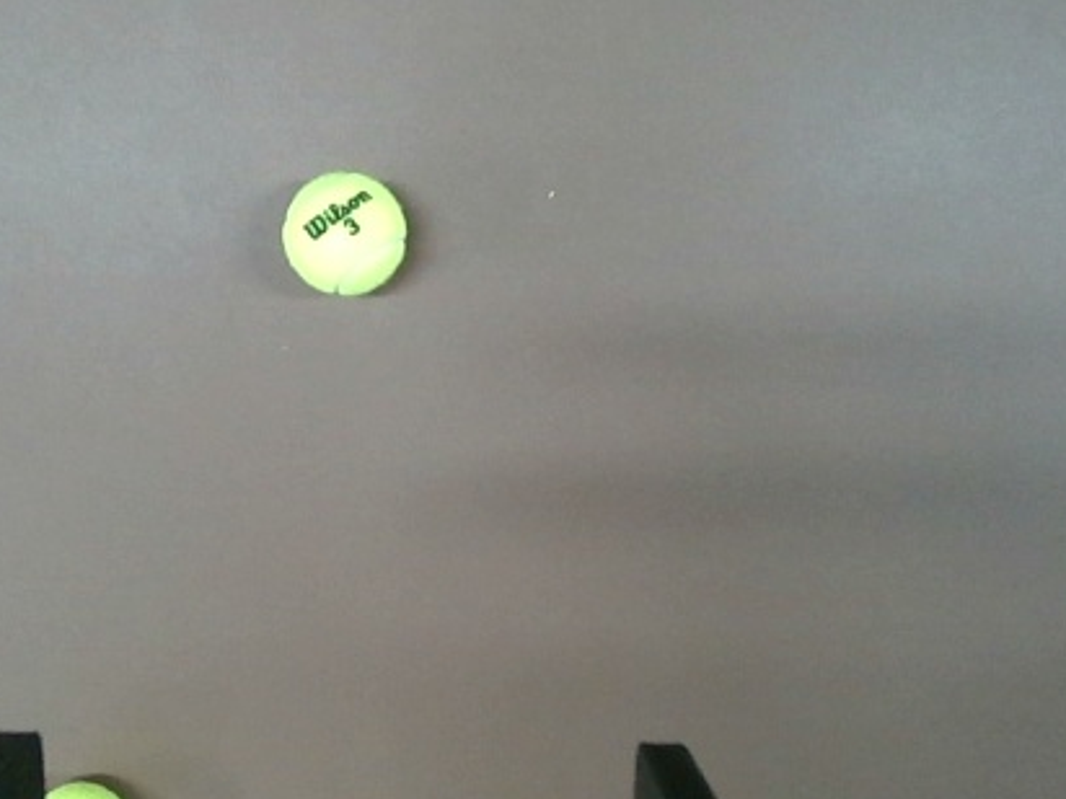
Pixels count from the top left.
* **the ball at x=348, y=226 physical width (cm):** 7
